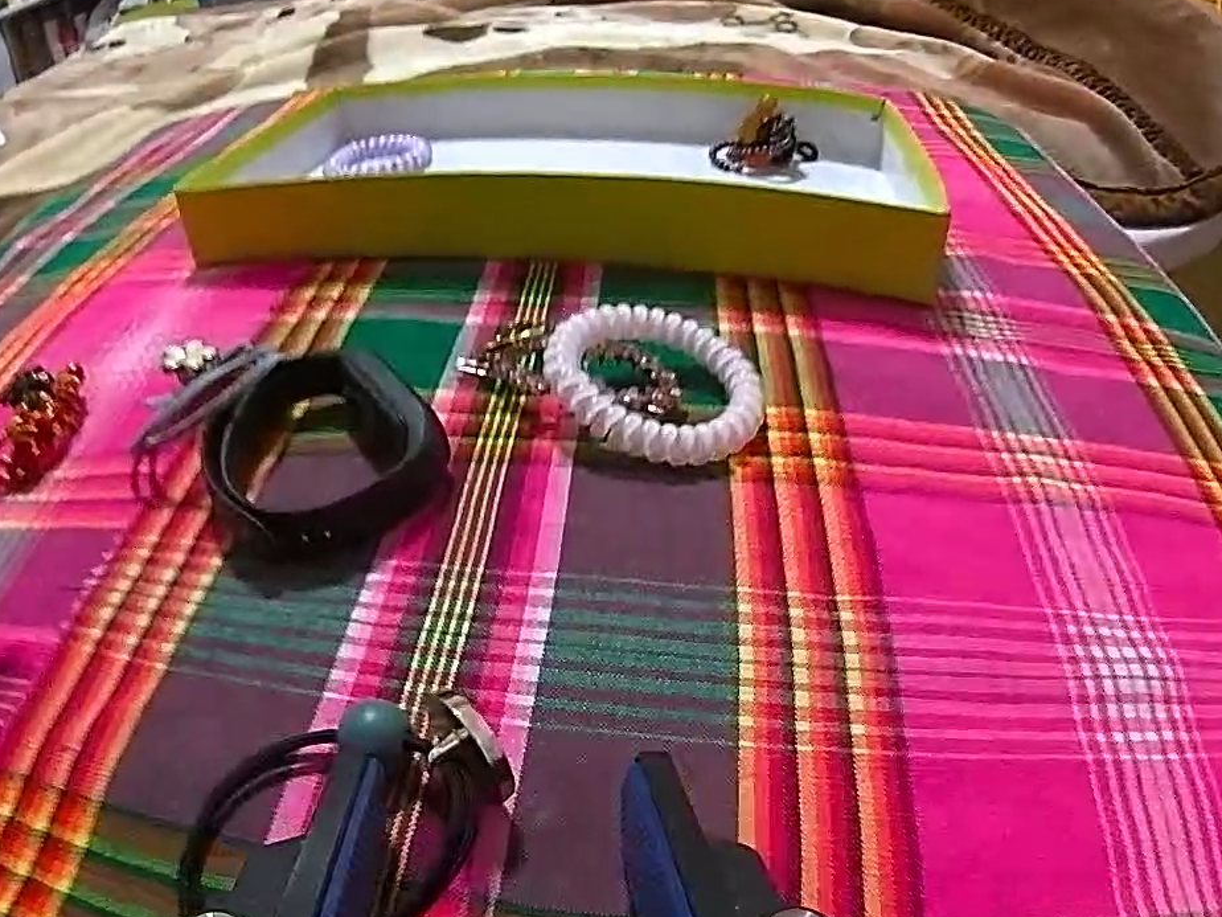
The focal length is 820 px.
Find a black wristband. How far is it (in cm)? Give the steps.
Position in the image: (396, 426)
Edges: (214, 503), (426, 404)
Span in pixels = sqrt((426 - 214)**2 + (503 - 404)**2) = 234 px
True span ~ 5.3 cm
Distance from the camera = focal length * true span / span in pixels = 820 * 5.3 / 234 = 18.6 cm
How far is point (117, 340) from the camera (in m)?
0.263
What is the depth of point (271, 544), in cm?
17.6
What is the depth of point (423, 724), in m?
0.137
